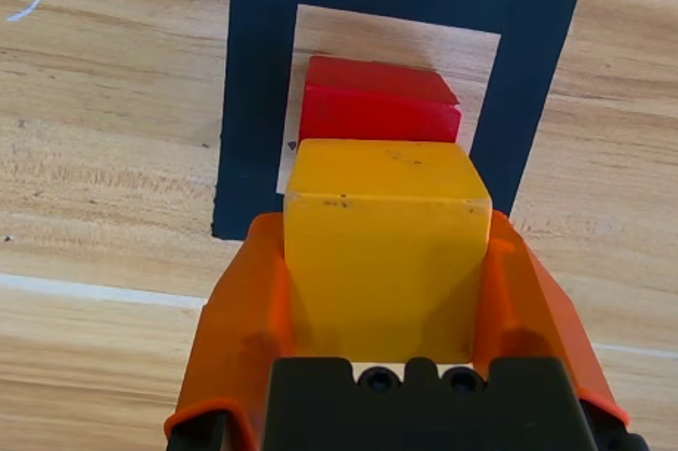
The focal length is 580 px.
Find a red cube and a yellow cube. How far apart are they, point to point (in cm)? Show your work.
Red cube: pixel (378, 99), depth ≈ 14.3 cm
Yellow cube: pixel (388, 233), depth ≈ 11.3 cm
Difference across the image ≈ 3.1 cm
Depth difference = 14.3 - 11.3 = 3.0 cm
Distance = √(difference across the image² + depth difference²) = √(3.1² + 3.0²) = 4.3 cm
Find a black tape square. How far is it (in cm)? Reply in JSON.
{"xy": [264, 84], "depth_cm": 18.1}
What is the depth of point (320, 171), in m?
0.12
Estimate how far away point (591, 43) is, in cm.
17.8
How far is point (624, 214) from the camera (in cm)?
20.4
